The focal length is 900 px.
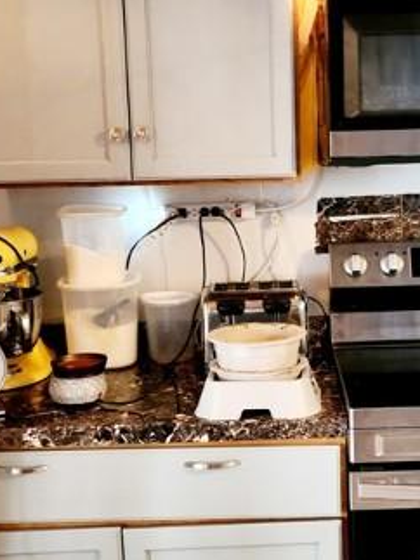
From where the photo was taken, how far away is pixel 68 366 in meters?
1.99

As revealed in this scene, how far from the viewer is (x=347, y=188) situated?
2.36 metres

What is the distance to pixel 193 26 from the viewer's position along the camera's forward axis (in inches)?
81.1

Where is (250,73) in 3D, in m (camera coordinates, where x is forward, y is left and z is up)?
(2.07, -0.10, 0.48)

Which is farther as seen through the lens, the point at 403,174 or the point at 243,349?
the point at 403,174

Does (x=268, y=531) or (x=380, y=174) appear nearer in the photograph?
(x=268, y=531)

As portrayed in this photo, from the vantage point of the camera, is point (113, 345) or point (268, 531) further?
point (113, 345)

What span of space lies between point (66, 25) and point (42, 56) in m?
0.09

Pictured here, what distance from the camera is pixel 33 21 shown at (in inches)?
82.5

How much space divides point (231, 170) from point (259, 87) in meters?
0.20

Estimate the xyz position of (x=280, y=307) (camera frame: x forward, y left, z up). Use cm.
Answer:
(212, -17, -7)

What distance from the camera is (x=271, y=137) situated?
2087 millimetres

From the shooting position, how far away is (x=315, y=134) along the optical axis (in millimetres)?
2354

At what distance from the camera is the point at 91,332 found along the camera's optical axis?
7.41 ft

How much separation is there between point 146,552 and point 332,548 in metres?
0.38

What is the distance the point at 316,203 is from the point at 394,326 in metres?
0.40

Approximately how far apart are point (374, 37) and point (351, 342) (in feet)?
2.48

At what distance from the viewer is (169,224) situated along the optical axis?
95.3 inches

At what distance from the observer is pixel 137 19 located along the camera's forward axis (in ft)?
6.78

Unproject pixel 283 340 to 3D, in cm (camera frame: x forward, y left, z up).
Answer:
(193, -16, -13)

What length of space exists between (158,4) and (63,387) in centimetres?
89
